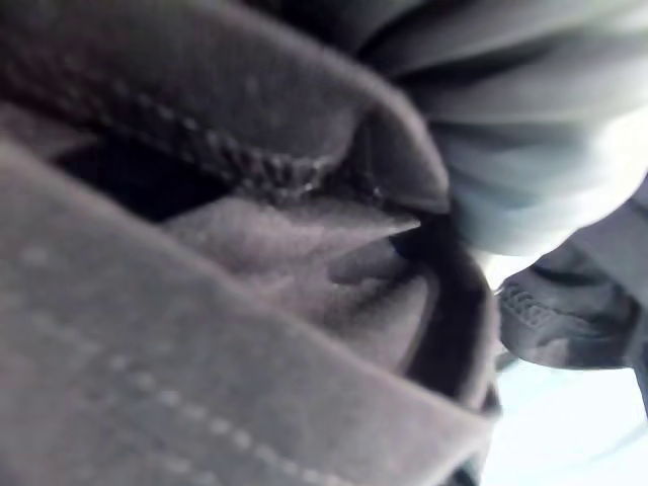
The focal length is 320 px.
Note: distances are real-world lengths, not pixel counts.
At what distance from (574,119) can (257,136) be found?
7.0cm

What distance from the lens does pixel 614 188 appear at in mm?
84

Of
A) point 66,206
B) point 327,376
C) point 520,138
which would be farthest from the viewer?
point 520,138

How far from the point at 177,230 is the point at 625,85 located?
0.269 feet

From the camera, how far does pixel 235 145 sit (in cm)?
7.0

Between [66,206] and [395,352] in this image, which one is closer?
[66,206]

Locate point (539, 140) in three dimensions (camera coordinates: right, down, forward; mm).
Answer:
(51, -30, 77)

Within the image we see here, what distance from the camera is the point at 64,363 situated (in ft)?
0.133

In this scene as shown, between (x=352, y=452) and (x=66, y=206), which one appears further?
(x=352, y=452)

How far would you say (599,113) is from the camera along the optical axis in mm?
66

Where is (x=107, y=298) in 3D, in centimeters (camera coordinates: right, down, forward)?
(-3.2, 0.5, 4.5)

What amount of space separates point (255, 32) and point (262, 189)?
0.104 feet

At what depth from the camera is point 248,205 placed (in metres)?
0.074

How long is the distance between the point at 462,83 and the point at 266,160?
0.045 meters

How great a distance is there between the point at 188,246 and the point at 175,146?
19 millimetres

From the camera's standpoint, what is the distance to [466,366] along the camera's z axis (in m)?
0.082

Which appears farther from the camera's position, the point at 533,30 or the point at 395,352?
the point at 395,352

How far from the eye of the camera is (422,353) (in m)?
0.086

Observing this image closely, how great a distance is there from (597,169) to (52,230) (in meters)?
0.112

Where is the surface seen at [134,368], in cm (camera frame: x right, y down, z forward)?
(-2.9, 1.6, 4.8)

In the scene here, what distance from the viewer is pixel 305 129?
7.0cm

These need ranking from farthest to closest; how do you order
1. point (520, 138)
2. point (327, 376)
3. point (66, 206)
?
point (520, 138) → point (327, 376) → point (66, 206)

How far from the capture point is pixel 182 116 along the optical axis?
5.9cm
